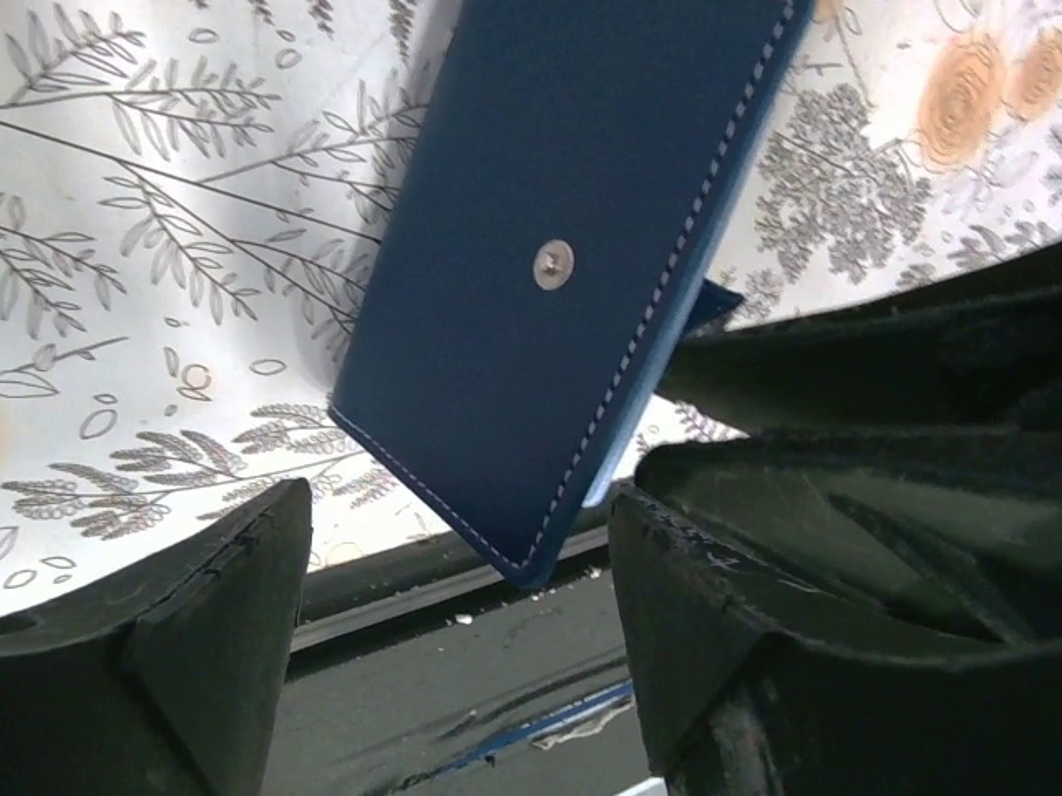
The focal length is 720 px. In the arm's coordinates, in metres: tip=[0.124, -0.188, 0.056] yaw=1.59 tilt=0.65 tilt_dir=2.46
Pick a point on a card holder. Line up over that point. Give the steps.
Card holder: at (533, 307)
Going straight down, the gripper lands at: (456, 495)
Offset right in the image: about 0.012 m
Offset up in the image: about 0.041 m
Image right, in the arm's axes = (cos(yaw), sin(yaw)) = (cos(1.59), sin(1.59)) = (-0.019, 1.000)
Image up, in the arm's axes = (-sin(yaw), cos(yaw)) = (-1.000, -0.019)
Move = offset right * image right + offset up * image up = 0.012 * (-0.019, 1.000) + 0.041 * (-1.000, -0.019) = (-0.041, 0.011) m
Goal = tip + move = (0.124, -0.188) + (-0.041, 0.011) = (0.083, -0.177) m
Distance to move = sqrt((-0.041)^2 + 0.011^2) = 0.042 m
Lined up before the move (within 0.02 m)? 0.042 >= 0.02, so no
